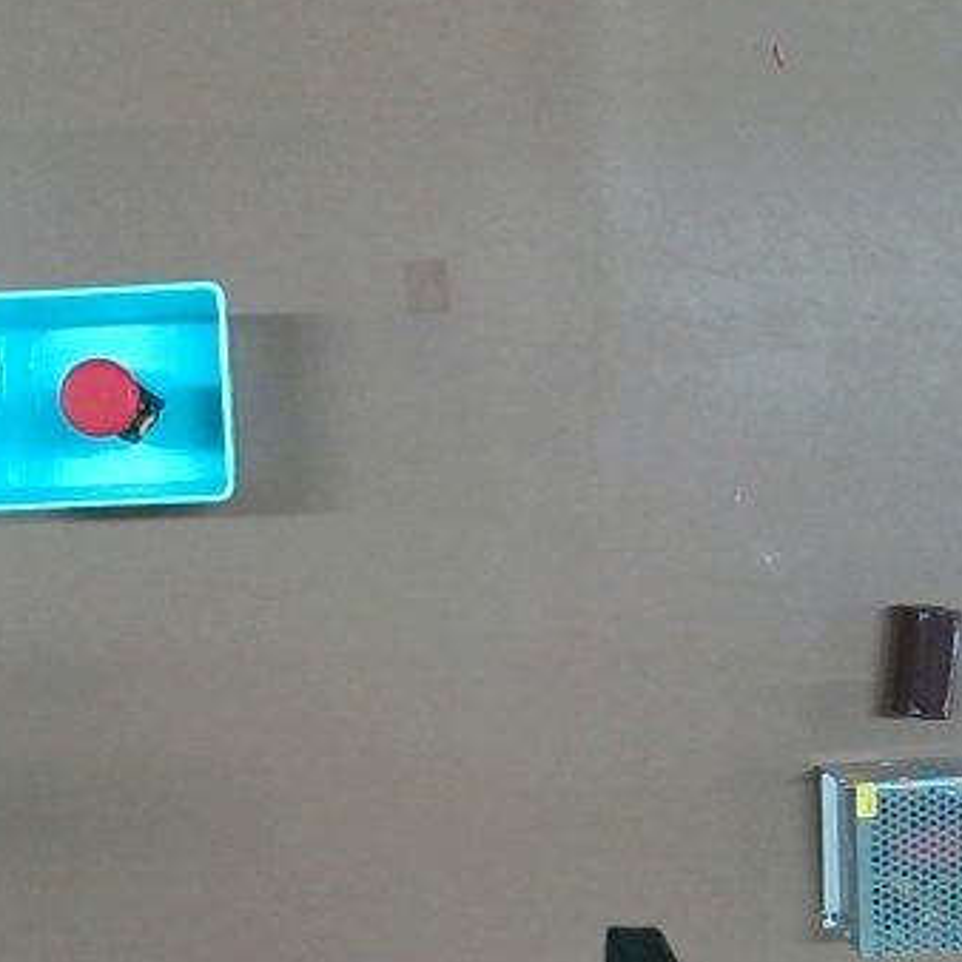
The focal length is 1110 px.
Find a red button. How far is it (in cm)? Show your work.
Pixel: (98, 399)
Endpoints: (61, 398), (140, 398)
Apparent span = 140 - 61 = 79 px
Real span ≈ 4.0 cm
Depth = focal length · real span / apparent span = 1110 · 4.0 / 79 = 56.2 cm
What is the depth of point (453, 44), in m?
0.598
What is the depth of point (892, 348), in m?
0.613
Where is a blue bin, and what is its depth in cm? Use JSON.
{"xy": [9, 345], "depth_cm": 61.9}
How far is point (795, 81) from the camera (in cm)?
59.9
